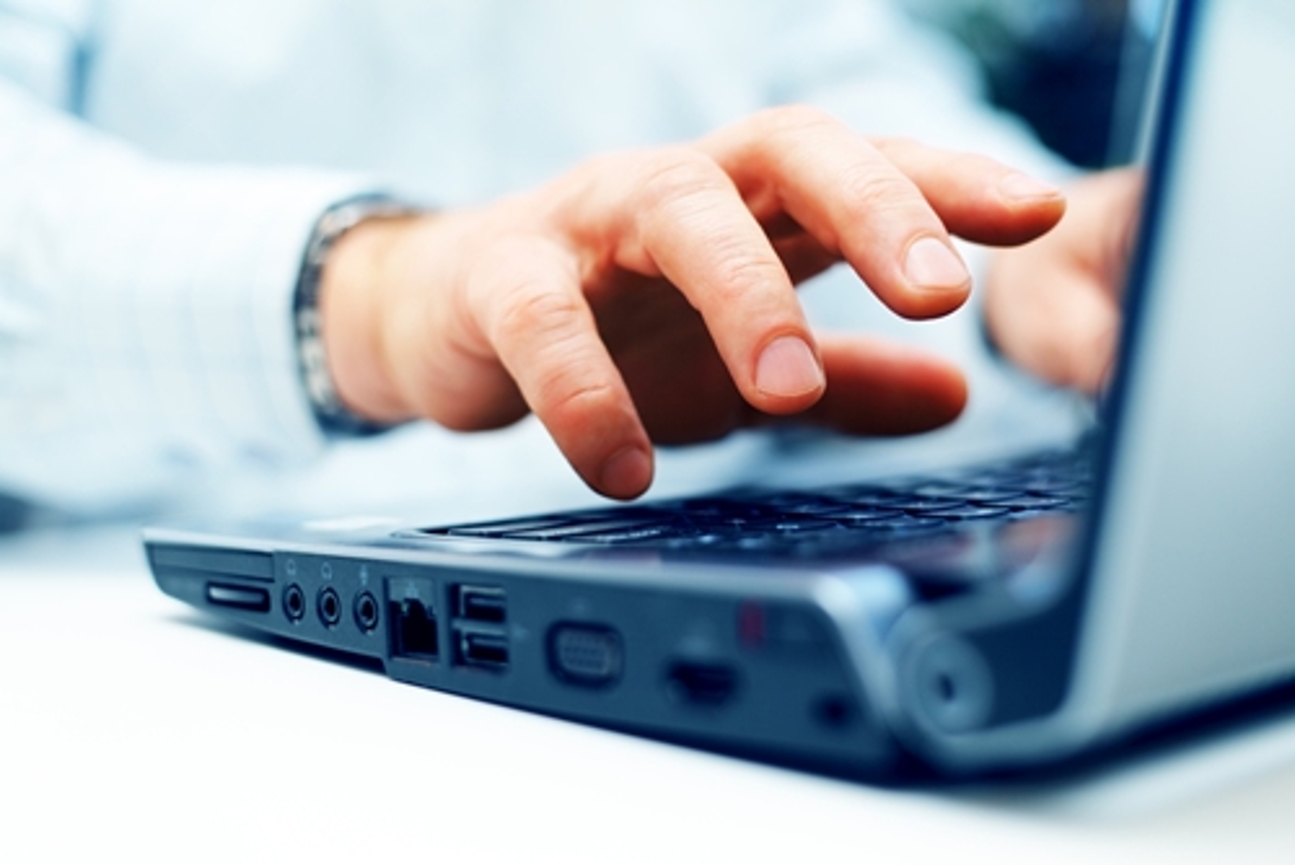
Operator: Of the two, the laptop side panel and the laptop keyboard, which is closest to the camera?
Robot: The laptop side panel.
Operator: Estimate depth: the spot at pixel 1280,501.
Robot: Roughly 42.8 cm.
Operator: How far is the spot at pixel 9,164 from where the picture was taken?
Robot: Roughly 84.1 cm.
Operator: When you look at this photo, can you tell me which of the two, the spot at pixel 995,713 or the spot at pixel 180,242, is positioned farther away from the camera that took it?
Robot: The spot at pixel 180,242.
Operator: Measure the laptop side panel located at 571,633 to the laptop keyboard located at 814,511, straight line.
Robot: Roughly 13.1 cm.
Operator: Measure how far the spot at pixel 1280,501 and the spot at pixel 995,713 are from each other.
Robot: Roughly 8.8 cm.
